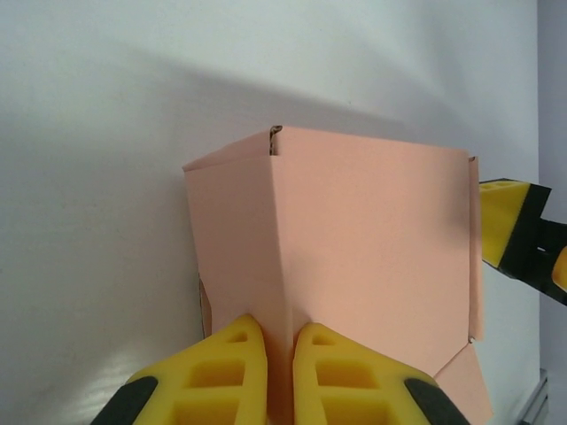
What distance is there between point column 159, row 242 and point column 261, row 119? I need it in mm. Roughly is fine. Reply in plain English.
Around 64 millimeters, point to point.
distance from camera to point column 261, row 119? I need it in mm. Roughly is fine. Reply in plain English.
Roughly 141 millimeters.
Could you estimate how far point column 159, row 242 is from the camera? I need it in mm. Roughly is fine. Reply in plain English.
The camera is 111 millimeters from point column 159, row 242.
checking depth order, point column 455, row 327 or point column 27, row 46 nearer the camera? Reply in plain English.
Point column 27, row 46, by the look of it.
